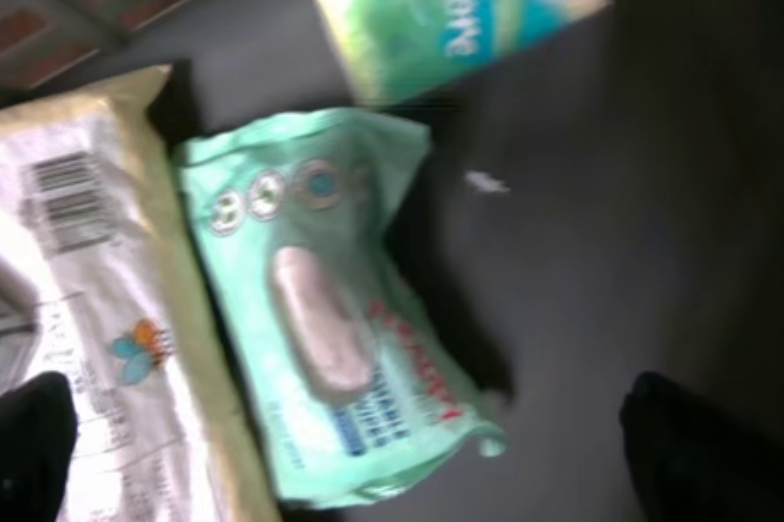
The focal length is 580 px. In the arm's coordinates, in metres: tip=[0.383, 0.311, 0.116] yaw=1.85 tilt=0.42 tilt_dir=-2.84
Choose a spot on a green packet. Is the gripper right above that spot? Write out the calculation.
Green packet: at (366, 404)
Where the gripper would land: (343, 324)
Offset right in the picture: about 0.006 m
Offset up in the picture: about -0.023 m
Picture right, in the arm's axes = (cos(yaw), sin(yaw)) = (cos(1.85), sin(1.85)) = (-0.276, 0.961)
Picture up, in the arm's axes = (-sin(yaw), cos(yaw)) = (-0.961, -0.276)
Move = offset right * picture right + offset up * picture up = 0.006 * (-0.276, 0.961) + (-0.023) * (-0.961, -0.276) = (0.020, 0.012) m
New position = tip + move = (0.383, 0.311) + (0.020, 0.012) = (0.403, 0.323) m
Distance to move = sqrt(0.020^2 + 0.012^2) = 0.023 m
Lined up (within 0.02 m)? 0.023 >= 0.02, so no
